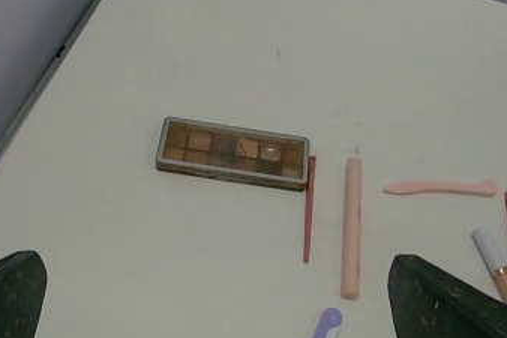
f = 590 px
If the gripper stays perfectly still, does the thin red stick located at (309, 206) have to move to the right to line up with it? no
To move the thin red stick located at (309, 206) onto the spot where the pink stick located at (351, 224) is, which way and how far in camera left/right, up/down and forward/back? Answer in m. No need to be exact. right by 0.03 m; down by 0.01 m; back by 0.01 m
